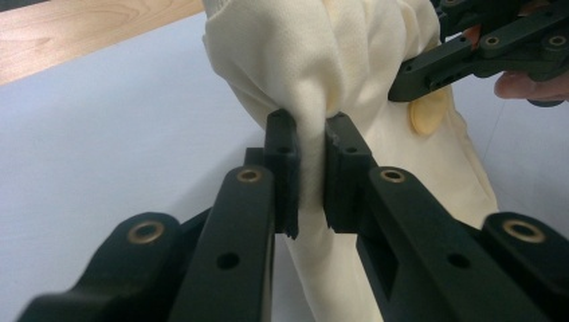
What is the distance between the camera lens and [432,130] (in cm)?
16.5

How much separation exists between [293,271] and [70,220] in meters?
0.130

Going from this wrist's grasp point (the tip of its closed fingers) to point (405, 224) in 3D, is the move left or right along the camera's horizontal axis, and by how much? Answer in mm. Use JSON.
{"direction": "right", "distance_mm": 20}

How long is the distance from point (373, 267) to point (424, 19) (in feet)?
0.386

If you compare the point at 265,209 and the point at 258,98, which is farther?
the point at 258,98

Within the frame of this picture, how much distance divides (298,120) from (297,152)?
0.016m

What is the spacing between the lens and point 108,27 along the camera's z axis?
0.884 feet

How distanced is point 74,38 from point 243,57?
24.1cm

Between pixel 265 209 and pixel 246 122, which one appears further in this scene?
pixel 246 122

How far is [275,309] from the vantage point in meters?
0.163

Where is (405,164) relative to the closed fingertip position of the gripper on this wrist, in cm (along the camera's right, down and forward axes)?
(6.3, 0.6, 5.5)

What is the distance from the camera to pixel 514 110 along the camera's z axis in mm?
343

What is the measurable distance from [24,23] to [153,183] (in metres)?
0.200

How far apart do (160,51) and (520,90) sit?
9.89 inches

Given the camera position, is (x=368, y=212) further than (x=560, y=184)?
No

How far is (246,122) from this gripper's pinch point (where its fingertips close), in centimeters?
12.9

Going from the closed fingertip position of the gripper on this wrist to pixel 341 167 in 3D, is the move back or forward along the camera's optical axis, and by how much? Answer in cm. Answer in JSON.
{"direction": "back", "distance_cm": 2.5}

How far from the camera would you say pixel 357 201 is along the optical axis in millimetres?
85

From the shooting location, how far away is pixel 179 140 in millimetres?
204

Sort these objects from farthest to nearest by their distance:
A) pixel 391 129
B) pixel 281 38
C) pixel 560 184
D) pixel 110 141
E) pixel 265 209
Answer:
pixel 560 184 > pixel 110 141 > pixel 391 129 > pixel 281 38 > pixel 265 209

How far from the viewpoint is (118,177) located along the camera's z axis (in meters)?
0.179

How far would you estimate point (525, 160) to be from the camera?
11.72 inches

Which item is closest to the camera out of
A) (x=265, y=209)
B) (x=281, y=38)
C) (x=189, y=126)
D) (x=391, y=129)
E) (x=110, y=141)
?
(x=265, y=209)

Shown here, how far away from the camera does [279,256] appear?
18.0 cm

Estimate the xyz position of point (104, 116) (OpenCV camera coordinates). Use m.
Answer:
(-0.124, -0.031, 0.198)

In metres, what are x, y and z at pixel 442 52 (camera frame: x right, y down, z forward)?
(0.072, -0.050, 0.133)

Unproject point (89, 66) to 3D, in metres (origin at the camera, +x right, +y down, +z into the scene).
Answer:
(-0.146, -0.071, 0.216)
